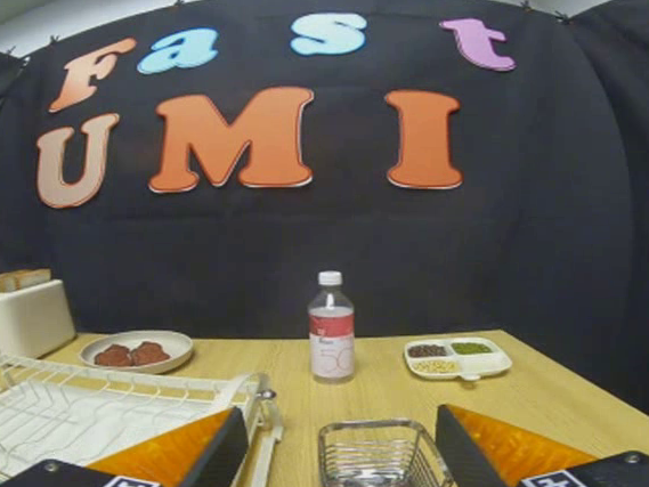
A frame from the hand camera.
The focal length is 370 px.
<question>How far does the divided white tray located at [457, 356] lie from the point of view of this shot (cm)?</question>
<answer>53.5cm</answer>
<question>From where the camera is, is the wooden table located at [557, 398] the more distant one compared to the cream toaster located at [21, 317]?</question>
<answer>No</answer>
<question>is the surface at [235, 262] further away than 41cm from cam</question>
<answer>Yes</answer>
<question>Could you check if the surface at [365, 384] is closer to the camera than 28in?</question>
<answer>Yes</answer>
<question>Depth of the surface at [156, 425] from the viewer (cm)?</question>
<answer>32.3cm</answer>
